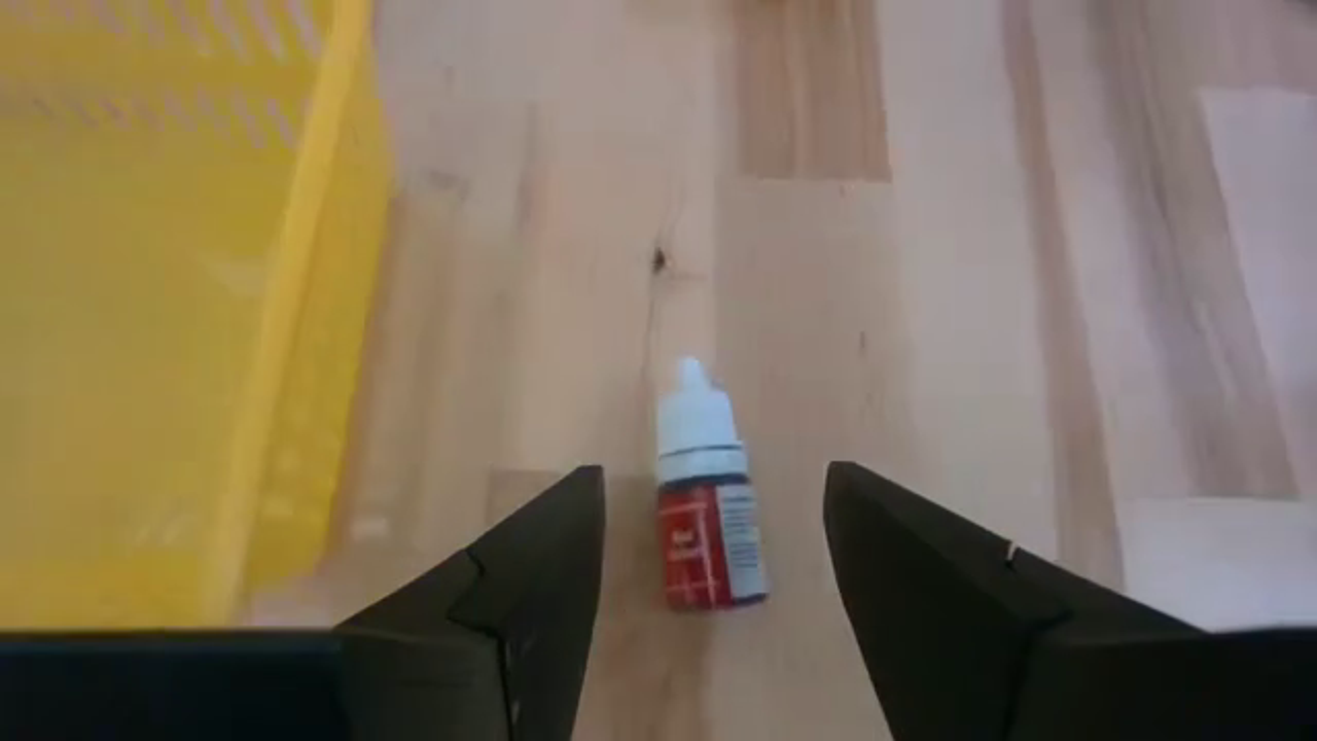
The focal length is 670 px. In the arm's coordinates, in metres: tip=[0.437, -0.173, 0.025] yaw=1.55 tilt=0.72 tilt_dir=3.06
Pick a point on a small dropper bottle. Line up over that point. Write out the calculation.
Small dropper bottle: pixel (706, 505)
Spot straight below the gripper: (715, 506)
Offset right in the picture: about -0.002 m
Offset up in the picture: about 0.000 m
Picture right, in the arm's axes = (cos(yaw), sin(yaw)) = (cos(1.55), sin(1.55)) = (0.021, 1.000)
Picture up, in the arm's axes = (-sin(yaw), cos(yaw)) = (-1.000, 0.021)
Move = offset right * picture right + offset up * picture up = -0.002 * (0.021, 1.000) + 0.000 * (-1.000, 0.021) = (0.000, -0.002) m
New position = tip + move = (0.437, -0.173) + (0.000, -0.002) = (0.437, -0.175) m
Length of the move = sqrt(0.000^2 + (-0.002)^2) = 0.002 m
Already lined up (within 0.02 m)? 0.002 < 0.02, so yes
